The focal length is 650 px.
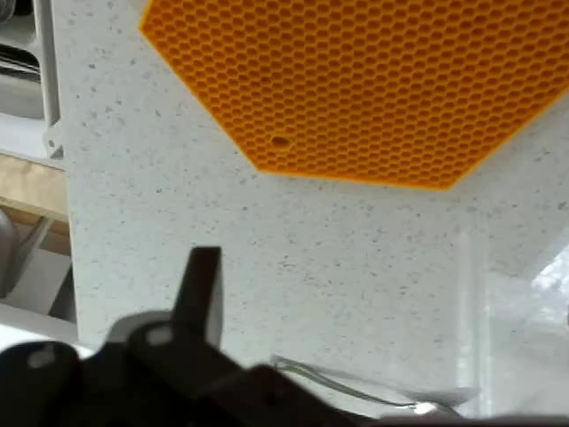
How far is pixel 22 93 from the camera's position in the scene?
0.539 meters

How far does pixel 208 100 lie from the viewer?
308 mm

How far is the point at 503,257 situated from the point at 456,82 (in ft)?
0.454

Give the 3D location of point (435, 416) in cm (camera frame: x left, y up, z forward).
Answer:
(-12.5, -16.9, 54.8)

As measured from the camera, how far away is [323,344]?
0.496 metres

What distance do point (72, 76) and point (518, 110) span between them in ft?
0.687

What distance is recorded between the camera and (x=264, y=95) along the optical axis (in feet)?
0.984

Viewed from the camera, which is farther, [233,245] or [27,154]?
[27,154]

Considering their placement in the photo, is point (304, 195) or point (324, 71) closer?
point (324, 71)

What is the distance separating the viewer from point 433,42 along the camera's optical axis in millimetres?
262

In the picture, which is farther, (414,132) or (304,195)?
(304,195)

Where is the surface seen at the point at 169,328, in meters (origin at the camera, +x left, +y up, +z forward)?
(0.021, -0.020, 0.116)

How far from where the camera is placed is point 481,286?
0.404m

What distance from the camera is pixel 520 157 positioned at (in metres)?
0.314

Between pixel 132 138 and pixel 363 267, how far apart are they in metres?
0.162

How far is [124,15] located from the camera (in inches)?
11.16

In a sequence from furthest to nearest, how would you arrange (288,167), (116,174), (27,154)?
(27,154)
(116,174)
(288,167)

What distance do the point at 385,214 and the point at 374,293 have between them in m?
0.082

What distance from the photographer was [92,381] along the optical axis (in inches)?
4.33

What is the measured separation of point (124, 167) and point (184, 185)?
0.035m

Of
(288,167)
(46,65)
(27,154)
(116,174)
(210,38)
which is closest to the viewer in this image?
(210,38)

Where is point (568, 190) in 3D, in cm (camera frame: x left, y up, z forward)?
(-14.1, 1.1, 32.7)

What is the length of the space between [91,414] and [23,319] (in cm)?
95.6
